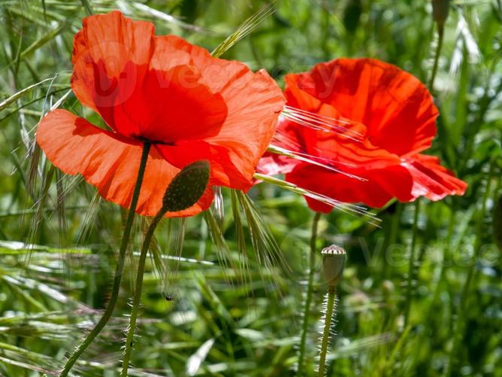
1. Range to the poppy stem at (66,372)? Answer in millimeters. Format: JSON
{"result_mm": 455}
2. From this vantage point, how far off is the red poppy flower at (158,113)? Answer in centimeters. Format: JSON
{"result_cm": 45.8}
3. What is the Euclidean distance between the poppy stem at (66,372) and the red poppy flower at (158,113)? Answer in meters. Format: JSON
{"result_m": 0.086}
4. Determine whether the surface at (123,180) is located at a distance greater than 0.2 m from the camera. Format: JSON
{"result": true}
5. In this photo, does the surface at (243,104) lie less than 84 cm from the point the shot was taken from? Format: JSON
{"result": true}
